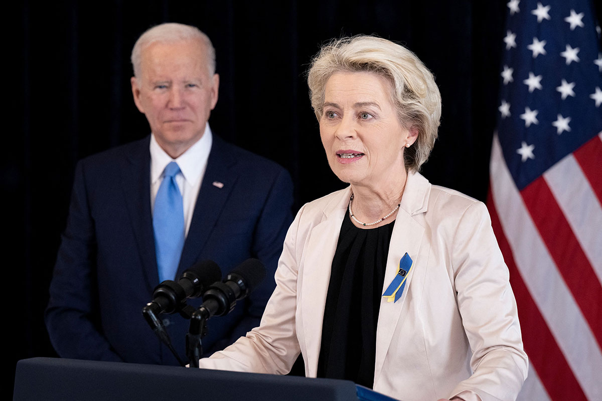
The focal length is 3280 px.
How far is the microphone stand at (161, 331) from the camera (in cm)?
546.6
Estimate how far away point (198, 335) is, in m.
5.44
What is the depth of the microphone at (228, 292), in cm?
569.7
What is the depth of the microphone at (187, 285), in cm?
565.9
